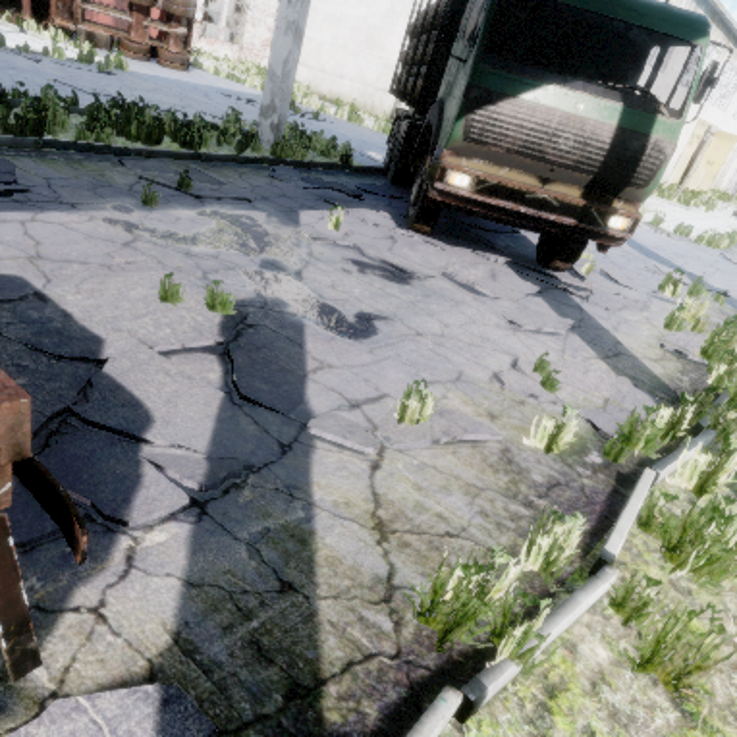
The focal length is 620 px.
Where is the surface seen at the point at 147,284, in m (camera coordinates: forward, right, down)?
(5.49, -2.01, -0.75)

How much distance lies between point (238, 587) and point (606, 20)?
1052 centimetres

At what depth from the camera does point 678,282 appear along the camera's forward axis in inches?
461

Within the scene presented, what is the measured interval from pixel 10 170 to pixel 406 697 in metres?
7.60

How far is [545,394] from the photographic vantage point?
19.3 feet

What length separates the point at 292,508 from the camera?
3.38m

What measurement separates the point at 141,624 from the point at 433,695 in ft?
4.17

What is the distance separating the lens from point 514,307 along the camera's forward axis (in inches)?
328

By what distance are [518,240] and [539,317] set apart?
4.97 m

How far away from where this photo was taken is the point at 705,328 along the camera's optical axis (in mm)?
9755

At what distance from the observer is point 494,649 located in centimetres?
290

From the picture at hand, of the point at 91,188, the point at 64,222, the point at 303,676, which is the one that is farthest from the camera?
the point at 91,188

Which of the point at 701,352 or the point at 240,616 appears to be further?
the point at 701,352

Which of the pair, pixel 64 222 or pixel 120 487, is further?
pixel 64 222

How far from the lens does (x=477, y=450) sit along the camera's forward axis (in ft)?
15.1

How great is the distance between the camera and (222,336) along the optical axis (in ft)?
15.9

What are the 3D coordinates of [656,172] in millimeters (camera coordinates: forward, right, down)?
(8966, 3757, -2539)

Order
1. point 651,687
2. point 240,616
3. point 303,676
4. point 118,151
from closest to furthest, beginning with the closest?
point 303,676, point 240,616, point 651,687, point 118,151

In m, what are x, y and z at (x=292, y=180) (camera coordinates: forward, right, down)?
(11.97, -1.50, -3.50)

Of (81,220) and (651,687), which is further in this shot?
(81,220)

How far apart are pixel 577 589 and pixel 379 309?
4.07 m

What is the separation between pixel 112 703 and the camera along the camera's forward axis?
6.50 ft

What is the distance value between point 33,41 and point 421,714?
26889 millimetres
